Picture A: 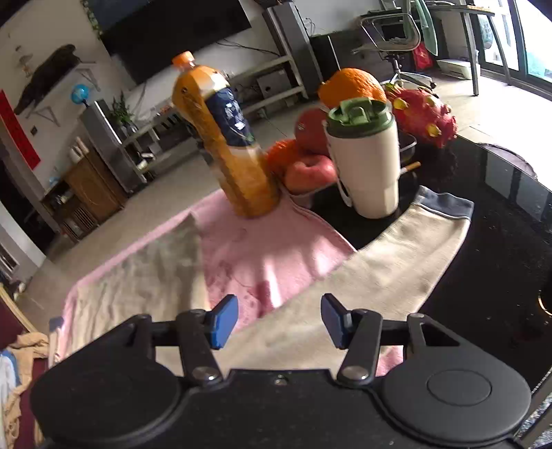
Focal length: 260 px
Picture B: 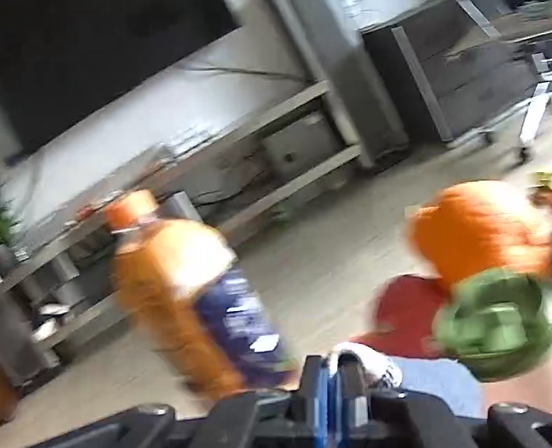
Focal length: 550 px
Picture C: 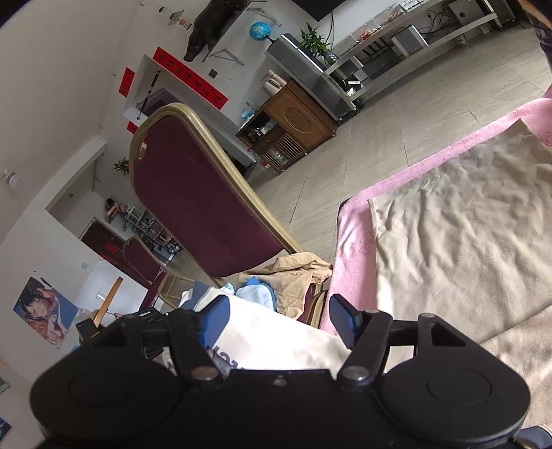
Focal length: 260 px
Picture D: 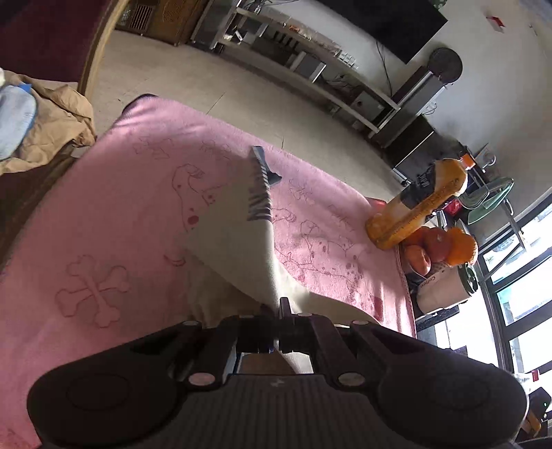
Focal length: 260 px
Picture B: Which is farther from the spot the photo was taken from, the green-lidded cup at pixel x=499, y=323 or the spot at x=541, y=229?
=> the spot at x=541, y=229
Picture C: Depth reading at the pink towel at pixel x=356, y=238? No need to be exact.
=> 0.54 m
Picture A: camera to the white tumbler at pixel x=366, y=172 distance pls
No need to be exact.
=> 0.30 m
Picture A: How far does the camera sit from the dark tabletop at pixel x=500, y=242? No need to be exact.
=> 0.24 m
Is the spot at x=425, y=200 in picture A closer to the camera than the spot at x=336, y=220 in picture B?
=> yes
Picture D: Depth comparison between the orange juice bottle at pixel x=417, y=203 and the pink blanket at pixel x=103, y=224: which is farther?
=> the orange juice bottle
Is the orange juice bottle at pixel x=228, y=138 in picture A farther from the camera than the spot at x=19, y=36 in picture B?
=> no
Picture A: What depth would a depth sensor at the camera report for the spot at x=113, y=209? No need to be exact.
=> 2.04 m
